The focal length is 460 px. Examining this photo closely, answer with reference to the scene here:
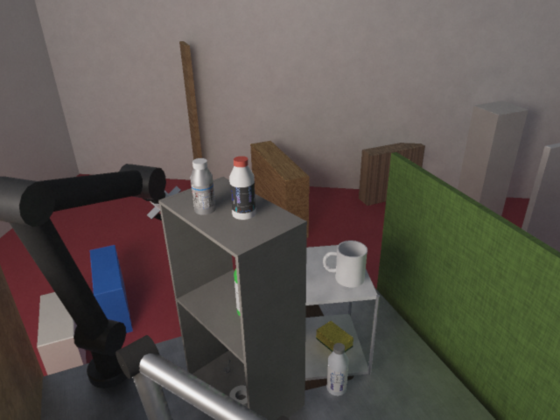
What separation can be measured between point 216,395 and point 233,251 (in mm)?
293

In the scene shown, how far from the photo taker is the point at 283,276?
1.00 meters

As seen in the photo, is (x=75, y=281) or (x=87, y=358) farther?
(x=87, y=358)

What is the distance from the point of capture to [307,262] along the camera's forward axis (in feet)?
4.45

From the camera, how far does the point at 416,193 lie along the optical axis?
1.43 m

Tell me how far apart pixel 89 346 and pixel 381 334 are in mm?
882

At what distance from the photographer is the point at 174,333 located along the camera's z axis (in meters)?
2.68

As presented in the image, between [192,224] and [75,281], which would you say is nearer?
[192,224]

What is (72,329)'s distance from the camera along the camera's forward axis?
2330 millimetres

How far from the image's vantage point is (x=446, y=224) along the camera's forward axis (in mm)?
1328

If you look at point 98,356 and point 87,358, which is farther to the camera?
point 87,358

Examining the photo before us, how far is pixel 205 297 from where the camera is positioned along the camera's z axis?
48.26 inches

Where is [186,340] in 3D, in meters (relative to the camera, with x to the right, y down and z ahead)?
(-0.262, 0.368, 1.308)

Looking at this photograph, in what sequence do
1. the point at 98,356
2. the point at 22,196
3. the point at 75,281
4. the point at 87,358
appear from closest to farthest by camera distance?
the point at 22,196 → the point at 75,281 → the point at 98,356 → the point at 87,358

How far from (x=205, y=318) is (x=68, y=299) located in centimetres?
34.0

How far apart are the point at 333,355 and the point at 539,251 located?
1.882ft

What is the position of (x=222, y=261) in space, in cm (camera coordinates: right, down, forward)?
(-15.8, 14.2, 128.9)

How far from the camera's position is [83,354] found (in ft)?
8.10

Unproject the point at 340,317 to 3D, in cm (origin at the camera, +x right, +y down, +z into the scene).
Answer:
(20.6, 36.2, 156.6)

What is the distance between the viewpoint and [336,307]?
162.4cm

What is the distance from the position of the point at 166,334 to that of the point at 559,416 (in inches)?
81.48

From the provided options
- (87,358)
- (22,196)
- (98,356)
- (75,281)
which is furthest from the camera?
(87,358)

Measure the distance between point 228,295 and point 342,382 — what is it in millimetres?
402
